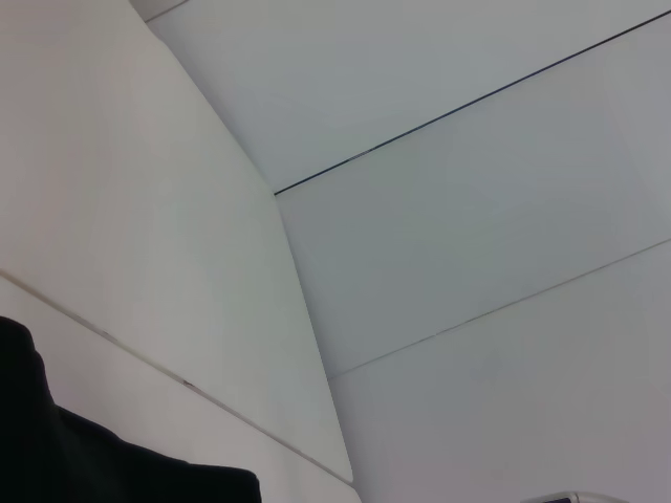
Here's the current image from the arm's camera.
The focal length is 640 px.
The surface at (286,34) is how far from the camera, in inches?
40.0 in

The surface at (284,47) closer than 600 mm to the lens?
no

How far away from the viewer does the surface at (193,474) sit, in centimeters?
43.5 cm

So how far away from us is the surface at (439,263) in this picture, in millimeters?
1063 mm

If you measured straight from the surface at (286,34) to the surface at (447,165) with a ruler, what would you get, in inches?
14.1 in

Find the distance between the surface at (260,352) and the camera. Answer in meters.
0.765 m

